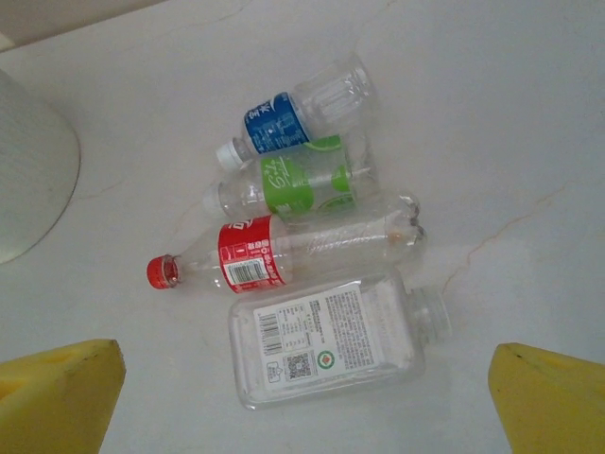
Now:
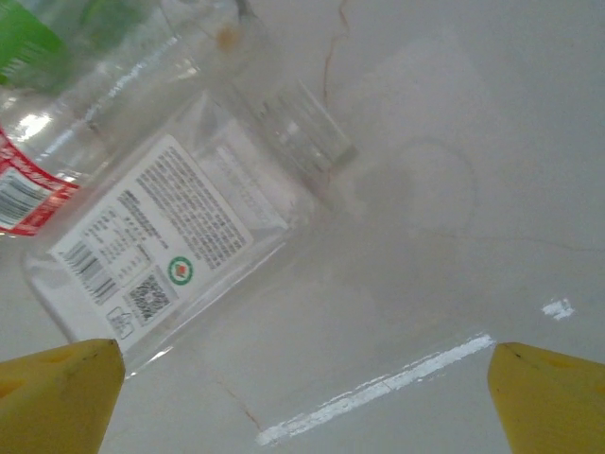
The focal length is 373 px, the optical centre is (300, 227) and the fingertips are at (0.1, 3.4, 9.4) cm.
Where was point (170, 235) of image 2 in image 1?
[329, 336]
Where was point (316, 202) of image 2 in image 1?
[421, 361]
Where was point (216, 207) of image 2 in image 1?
[364, 335]
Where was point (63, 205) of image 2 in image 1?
[268, 287]
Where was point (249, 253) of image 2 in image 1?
[372, 370]
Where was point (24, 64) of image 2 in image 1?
[289, 208]
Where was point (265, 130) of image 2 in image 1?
[407, 304]
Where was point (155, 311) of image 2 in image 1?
[298, 376]
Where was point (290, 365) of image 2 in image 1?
out of view
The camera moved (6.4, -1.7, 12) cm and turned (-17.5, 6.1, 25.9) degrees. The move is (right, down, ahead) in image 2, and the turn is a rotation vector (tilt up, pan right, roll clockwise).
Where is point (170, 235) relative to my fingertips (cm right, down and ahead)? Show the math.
In image 1: (329, 336)
Lens distortion: small
Corrected for the turn = (329, 336) rotated by (17.5, -6.1, -25.9) degrees = (308, 209)
Parallax in x = 308 - 170 = 138 px
Pixels from centre = 308 - 300 = 8 px
Depth = (focal length * move right - pixels from centre * move ahead) / parallax = (373 * 6.4 - 8 * 12) / 138 = (2387.2 - 96) / 138 = 2291.2 / 138 = 16.6 cm
Right of the camera = (x - centre x) * depth / focal length = (170 - 300) * 16.6 / 373 = -5.8 cm
Down from the camera = (y - centre y) * depth / focal length = (235 - 227) * 16.6 / 373 = 0.4 cm
From the fingertips = (right, down, depth) - fingertips = (-5.8, 0.4, 16.6) - (0.1, 3.4, 9.4) = (-5.9, -3.0, 7.2) cm
Would the fingertips close on that exact spot? no
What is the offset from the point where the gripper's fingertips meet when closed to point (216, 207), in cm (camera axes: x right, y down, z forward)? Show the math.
In image 1: (364, 335)
Lens distortion: small
Corrected for the turn = (364, 335) rotated by (17.5, -6.1, -25.9) degrees = (337, 193)
Parallax in x = 337 - 216 = 121 px
Pixels from centre = 337 - 300 = 37 px
Depth = (focal length * move right - pixels from centre * move ahead) / parallax = (373 * 6.4 - 37 * 12) / 121 = (2387.2 - 444) / 121 = 1943.2 / 121 = 16.1 cm
Right of the camera = (x - centre x) * depth / focal length = (216 - 300) * 16.1 / 373 = -3.6 cm
Down from the camera = (y - centre y) * depth / focal length = (207 - 227) * 16.1 / 373 = -0.9 cm
From the fingertips = (right, down, depth) - fingertips = (-3.6, -0.9, 16.1) - (0.1, 3.4, 9.4) = (-3.7, -4.3, 6.7) cm
Would the fingertips close on that exact spot? no
